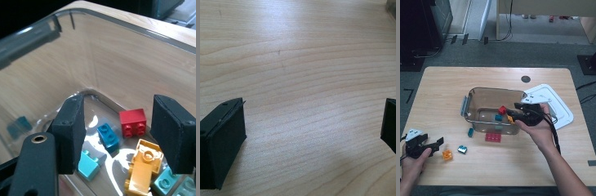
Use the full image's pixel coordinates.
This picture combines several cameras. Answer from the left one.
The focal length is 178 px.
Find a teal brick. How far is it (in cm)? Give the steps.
Location: (108, 137)
Edge pixels: (101, 125), (115, 149)
Size in pixels = √((115 - 101)² + (149 - 125)²) = 28 px
Real size ≈ 3.5 cm
Distance = focal length · real size / size in pixels = 178 · 3.5 / 28 = 22.2 cm
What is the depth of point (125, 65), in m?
0.225
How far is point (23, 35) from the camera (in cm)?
20.9
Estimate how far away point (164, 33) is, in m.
0.398
